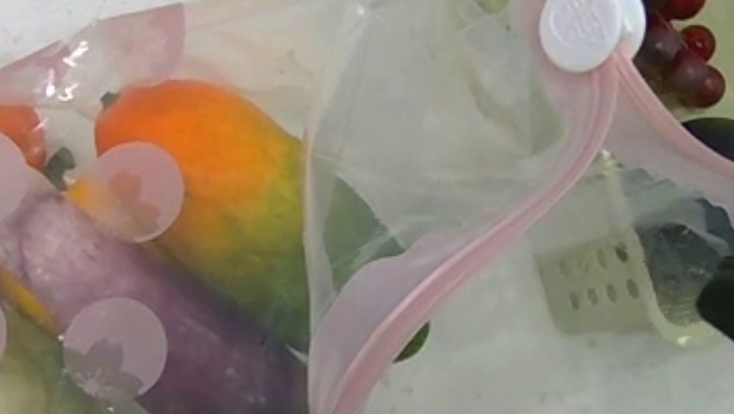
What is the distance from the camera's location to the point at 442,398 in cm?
39.5

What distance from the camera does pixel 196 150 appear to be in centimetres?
25.2

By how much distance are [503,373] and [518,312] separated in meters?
0.03

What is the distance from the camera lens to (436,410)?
0.39 m

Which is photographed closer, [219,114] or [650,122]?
[650,122]

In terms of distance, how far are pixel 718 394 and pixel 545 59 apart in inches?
13.40

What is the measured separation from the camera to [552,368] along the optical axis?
41.7 cm

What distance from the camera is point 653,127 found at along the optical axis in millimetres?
162

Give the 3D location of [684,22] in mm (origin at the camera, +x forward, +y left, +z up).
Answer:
(476, -160, 92)

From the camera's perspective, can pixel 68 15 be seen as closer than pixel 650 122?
No

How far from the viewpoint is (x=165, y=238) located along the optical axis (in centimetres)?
23.9

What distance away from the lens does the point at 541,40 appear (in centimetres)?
15.9

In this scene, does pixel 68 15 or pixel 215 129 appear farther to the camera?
pixel 68 15

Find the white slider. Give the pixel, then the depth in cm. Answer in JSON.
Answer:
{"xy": [587, 22], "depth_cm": 15.5}

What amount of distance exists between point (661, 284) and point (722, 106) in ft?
0.53

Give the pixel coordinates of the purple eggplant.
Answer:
(148, 312)

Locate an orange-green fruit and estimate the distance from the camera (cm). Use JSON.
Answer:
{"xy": [211, 196], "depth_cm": 24.7}

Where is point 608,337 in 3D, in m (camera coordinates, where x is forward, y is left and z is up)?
(0.430, -0.115, -0.062)

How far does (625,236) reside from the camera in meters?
0.37

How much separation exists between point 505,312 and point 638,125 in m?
0.26
